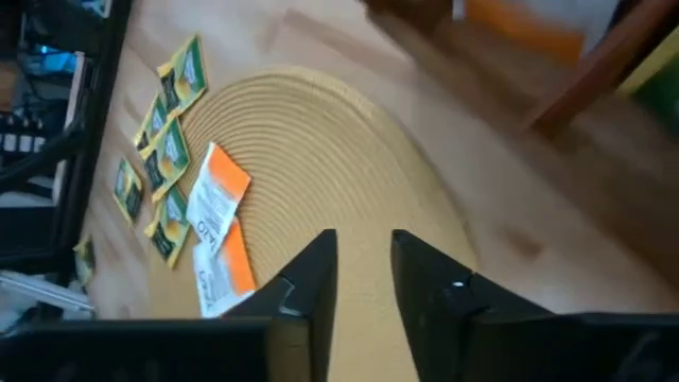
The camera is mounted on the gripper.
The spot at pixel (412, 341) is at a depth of 8.9cm.
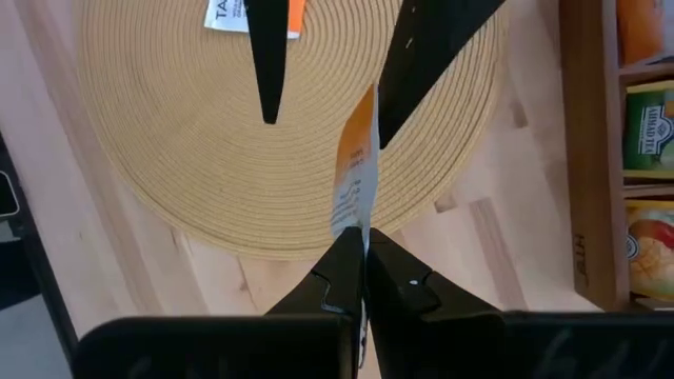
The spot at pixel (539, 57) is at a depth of 25.8cm.
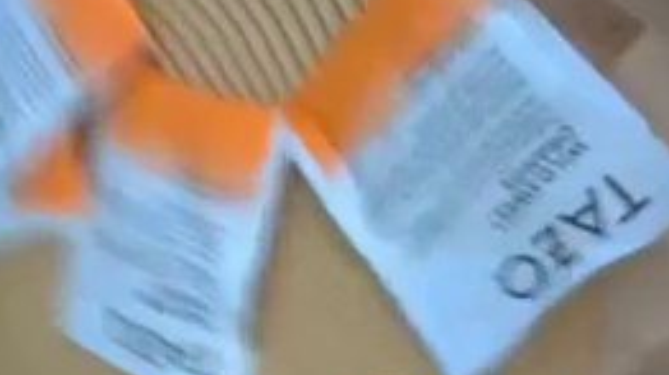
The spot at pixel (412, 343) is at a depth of 18.8cm.
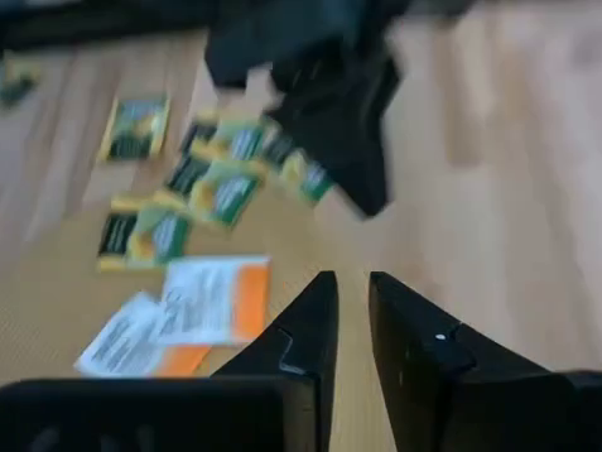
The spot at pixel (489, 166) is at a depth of 32.0cm.
